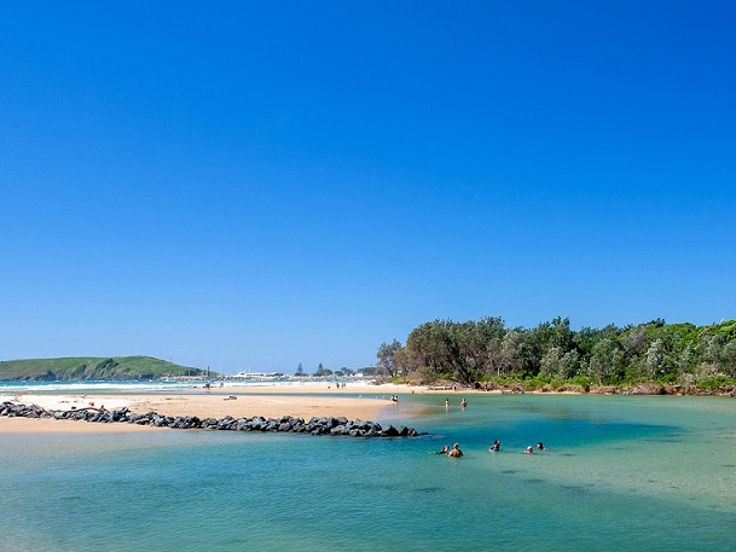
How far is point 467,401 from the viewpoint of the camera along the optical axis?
251ft

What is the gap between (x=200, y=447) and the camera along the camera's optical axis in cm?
3272

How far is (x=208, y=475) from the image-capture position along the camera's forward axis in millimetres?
23209

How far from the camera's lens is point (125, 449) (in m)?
31.8

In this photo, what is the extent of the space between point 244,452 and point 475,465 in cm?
1076

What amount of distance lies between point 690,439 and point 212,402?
50.8 metres

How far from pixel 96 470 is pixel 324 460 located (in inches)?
322

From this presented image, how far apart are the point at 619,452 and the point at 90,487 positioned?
67.6 ft

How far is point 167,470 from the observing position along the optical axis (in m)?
24.7

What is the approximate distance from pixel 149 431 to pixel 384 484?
25.4m

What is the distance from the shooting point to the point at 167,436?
38.8 m

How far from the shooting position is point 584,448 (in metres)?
30.0

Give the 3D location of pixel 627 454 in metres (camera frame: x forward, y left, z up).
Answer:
(27.46, -10.97, -7.60)

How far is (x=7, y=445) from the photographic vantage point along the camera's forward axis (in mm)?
34508

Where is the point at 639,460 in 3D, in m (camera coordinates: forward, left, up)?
(25.45, -10.67, -7.30)

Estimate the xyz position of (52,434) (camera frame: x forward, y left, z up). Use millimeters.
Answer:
(40913, 17930, -9464)

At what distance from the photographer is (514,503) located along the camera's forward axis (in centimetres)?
1754
